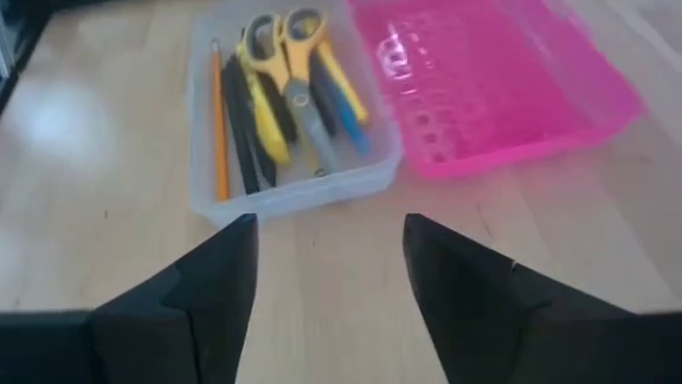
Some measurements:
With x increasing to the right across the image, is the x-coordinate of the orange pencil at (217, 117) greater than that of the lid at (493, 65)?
No
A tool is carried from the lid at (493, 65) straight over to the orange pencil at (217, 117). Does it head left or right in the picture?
Left
